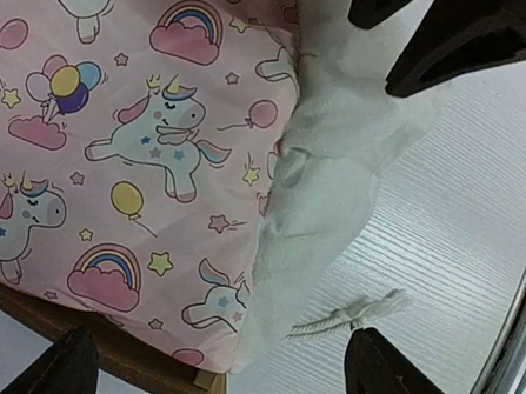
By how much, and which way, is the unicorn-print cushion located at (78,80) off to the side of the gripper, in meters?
left by 0.069
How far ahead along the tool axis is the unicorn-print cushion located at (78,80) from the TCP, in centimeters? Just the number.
11.4
